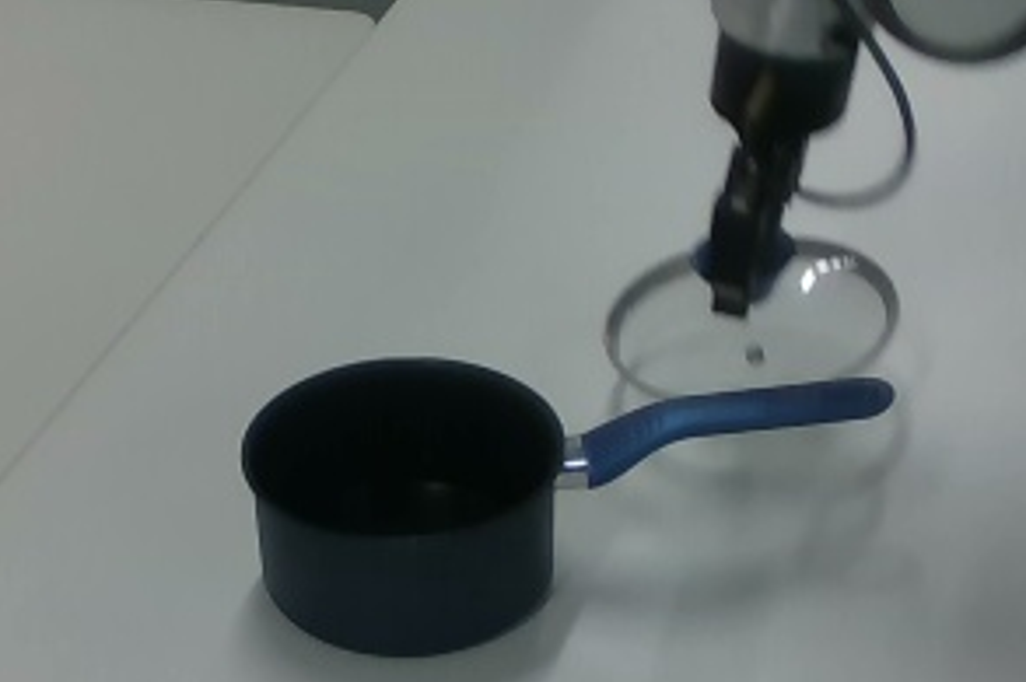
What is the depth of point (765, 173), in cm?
114.1
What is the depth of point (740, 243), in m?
1.149
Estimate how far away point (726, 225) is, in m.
1.144
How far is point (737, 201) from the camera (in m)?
1.131
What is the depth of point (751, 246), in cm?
114.8
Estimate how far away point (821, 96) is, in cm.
111.6
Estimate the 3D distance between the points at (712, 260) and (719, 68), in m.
0.104
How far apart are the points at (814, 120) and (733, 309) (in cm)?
12.6
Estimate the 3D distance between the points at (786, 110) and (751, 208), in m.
0.054
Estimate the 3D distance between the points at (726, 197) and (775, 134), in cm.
4.2
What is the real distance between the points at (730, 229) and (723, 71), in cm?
8.4
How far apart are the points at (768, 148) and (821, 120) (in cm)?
3.0
